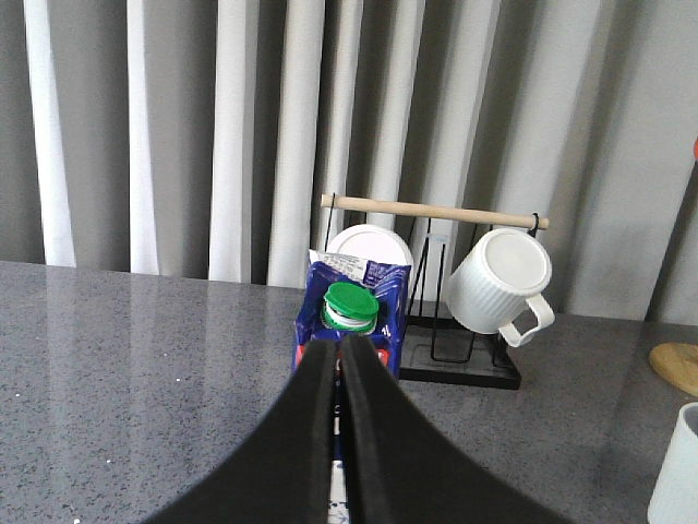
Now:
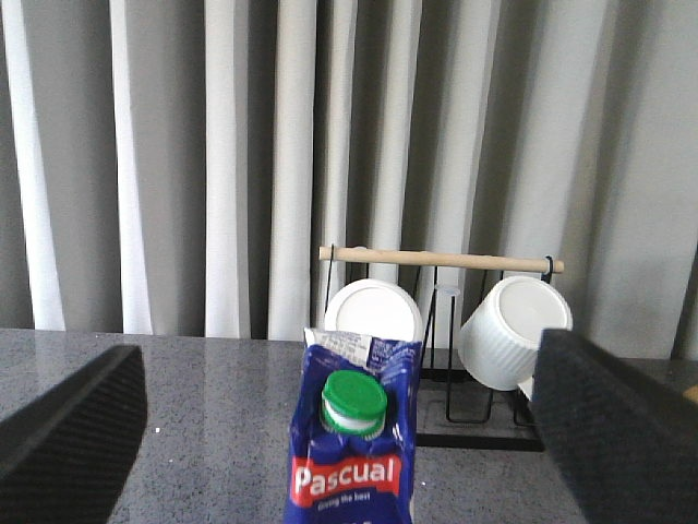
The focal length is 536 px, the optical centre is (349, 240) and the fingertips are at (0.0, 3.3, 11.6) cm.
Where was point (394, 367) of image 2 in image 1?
[386, 283]
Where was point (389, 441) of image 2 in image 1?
[379, 336]
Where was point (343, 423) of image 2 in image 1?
[340, 321]
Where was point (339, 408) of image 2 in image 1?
[338, 308]
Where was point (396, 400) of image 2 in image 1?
[387, 308]
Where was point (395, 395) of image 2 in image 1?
[386, 305]
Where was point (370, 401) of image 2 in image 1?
[365, 305]
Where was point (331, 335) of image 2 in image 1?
[332, 256]
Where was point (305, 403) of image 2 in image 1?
[309, 305]
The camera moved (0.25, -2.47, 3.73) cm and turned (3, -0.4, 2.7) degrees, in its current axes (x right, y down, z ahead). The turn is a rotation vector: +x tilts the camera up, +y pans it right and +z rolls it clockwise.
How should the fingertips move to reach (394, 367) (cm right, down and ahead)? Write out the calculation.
Match in image 1: (386, 283)
Lens distortion: small
Corrected for the turn = (386, 283) rotated by (-3, 0.4, -2.7) degrees = (393, 310)
Parallax in y = 310 - 367 = -57 px
Pixels from centre = 310 - 240 = 70 px
Depth = (focal length · move down - pixels from centre · move ahead) / parallax = (536 · (-2.47) - 70 · 3.73) / (-57) = (-1323.92 - 261.1) / (-57) = -1585.02 / (-57) = 27.8 cm
Right of the camera = (x - centre x) · depth / focal length = (394 - 349) · 27.8 / 536 = 2.3 cm
Down from the camera = (y - centre y) · depth / focal length = (367 - 240) · 27.8 / 536 = 6.6 cm
From the fingertips = (right, down, depth) - fingertips = (2.3, 6.6, 27.8) - (0.0, 3.3, 11.6) = (2.3, 3.3, 16.2) cm
Between the fingers? no
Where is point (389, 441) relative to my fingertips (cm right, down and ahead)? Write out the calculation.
Match in image 1: (379, 336)
Lens distortion: small
Corrected for the turn = (379, 336) rotated by (-3, 0.4, -2.7) degrees = (388, 364)
Parallax in y = 364 - 441 = -77 px
Pixels from centre = 364 - 240 = 124 px
Depth = (focal length · move down - pixels from centre · move ahead) / parallax = (536 · (-2.47) - 124 · 3.73) / (-77) = (-1323.92 - 462.52) / (-77) = -1786.44 / (-77) = 23.2 cm
Right of the camera = (x - centre x) · depth / focal length = (389 - 349) · 23.2 / 536 = 1.7 cm
Down from the camera = (y - centre y) · depth / focal length = (441 - 240) · 23.2 / 536 = 8.7 cm
From the fingertips = (right, down, depth) - fingertips = (1.7, 8.7, 23.2) - (0.0, 3.3, 11.6) = (1.7, 5.4, 11.6) cm
Between the fingers? no
